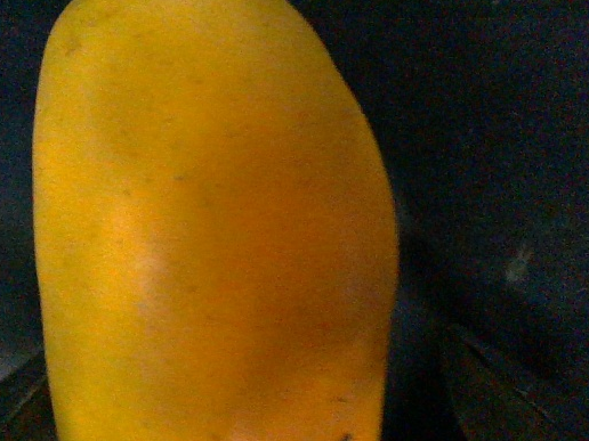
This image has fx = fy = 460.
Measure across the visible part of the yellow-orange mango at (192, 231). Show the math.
Real size ≈ 5.7 cm
Opposite edges: (34, 231), (396, 231)
Size in pixels = 396 − 34 = 362 px
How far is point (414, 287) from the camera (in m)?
0.12
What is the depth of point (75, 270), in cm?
6.3
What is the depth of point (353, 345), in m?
0.07
